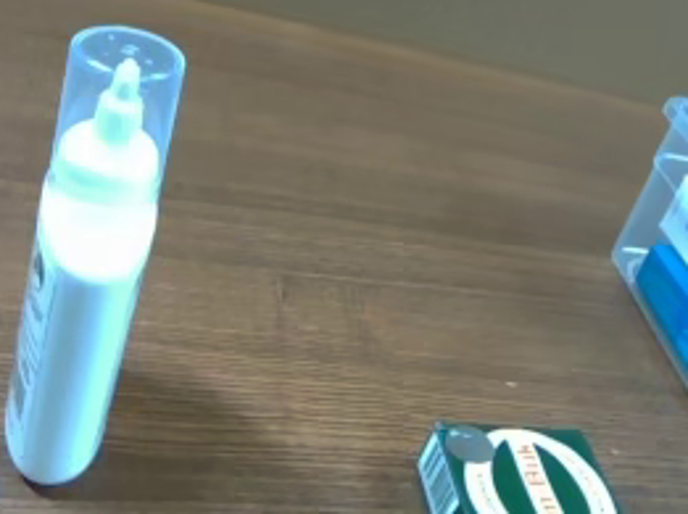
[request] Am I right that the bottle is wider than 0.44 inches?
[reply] Yes
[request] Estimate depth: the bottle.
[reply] 8.6 inches
